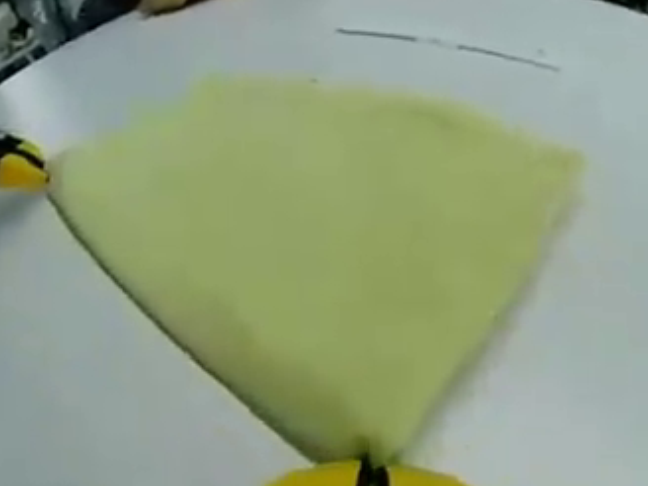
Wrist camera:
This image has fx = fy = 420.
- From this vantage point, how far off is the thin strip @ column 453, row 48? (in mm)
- 399mm
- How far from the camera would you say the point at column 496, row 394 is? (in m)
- 0.13m
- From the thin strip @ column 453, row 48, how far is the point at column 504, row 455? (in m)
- 0.41m
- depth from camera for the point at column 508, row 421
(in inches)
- 5in
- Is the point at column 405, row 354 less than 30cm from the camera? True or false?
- true
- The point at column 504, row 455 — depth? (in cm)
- 11cm
